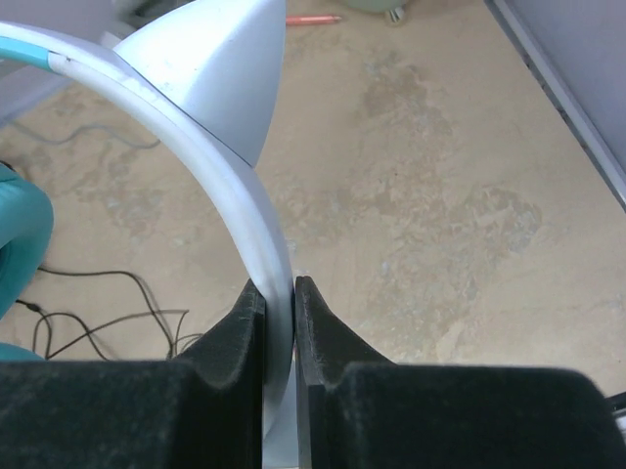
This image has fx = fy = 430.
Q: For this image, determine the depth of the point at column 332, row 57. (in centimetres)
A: 57.1
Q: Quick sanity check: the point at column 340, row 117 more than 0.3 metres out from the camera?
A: Yes
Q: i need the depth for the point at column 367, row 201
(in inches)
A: 20.7
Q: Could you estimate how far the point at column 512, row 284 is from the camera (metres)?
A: 0.470
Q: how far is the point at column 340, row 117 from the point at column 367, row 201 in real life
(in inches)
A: 4.6
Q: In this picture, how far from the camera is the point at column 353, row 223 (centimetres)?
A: 52.4
